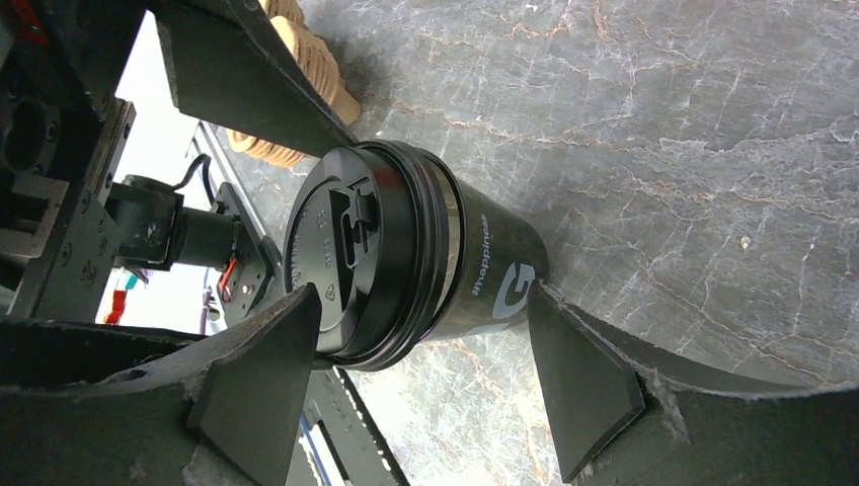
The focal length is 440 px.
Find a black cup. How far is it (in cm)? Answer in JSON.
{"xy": [421, 260], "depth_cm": 14.5}
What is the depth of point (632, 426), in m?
0.075
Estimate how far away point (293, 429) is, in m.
0.121
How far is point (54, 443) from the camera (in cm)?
4.8
